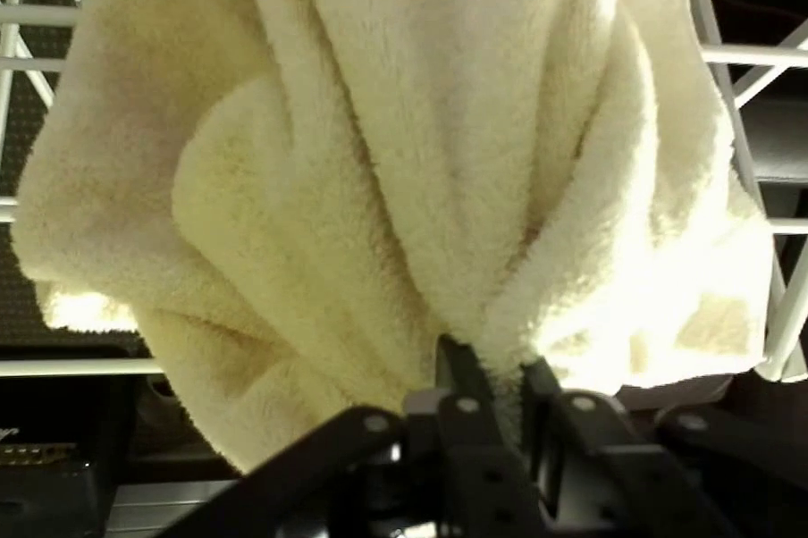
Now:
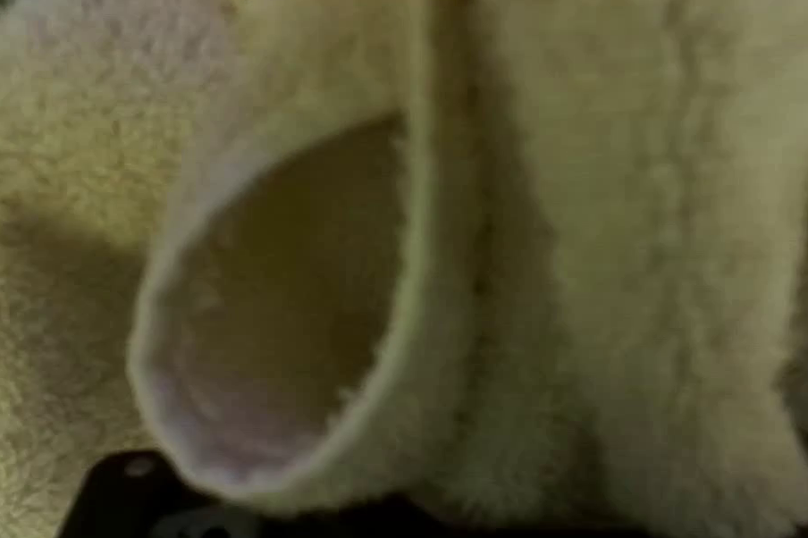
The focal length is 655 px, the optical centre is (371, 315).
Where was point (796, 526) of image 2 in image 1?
on the gripper
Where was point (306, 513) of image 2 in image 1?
on the gripper
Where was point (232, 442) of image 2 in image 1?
moved
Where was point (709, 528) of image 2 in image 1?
moved
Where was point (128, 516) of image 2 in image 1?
on the gripper
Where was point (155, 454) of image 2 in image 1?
on the gripper
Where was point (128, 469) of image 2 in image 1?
on the gripper
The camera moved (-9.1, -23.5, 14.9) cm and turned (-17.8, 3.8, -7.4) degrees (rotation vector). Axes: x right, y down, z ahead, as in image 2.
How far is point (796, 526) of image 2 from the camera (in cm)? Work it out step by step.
Same point in image 1: it moves with the camera, so can't triangulate
Estimated depth ≈ 8.7 cm
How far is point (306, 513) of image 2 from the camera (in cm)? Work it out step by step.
Same point in image 1: it moves with the camera, so can't triangulate
Estimated depth ≈ 9.2 cm
